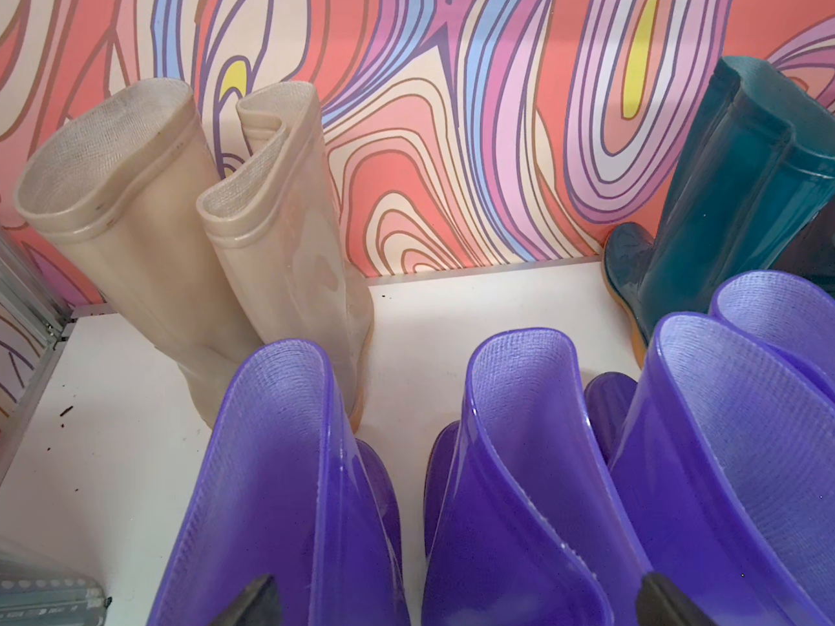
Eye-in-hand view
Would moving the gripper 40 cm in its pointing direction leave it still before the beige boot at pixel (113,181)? No
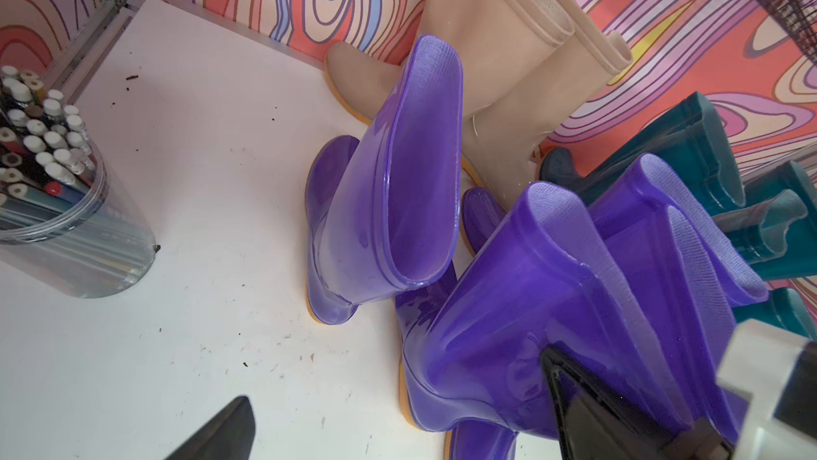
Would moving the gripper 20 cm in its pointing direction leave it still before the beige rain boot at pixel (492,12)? Yes
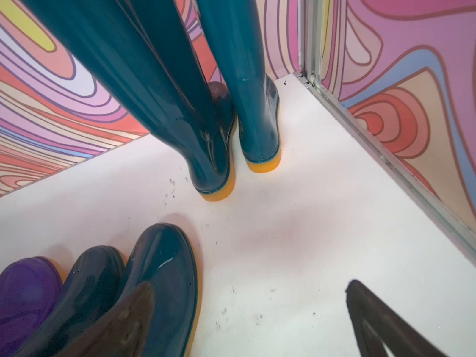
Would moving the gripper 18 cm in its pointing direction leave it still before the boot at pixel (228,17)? No
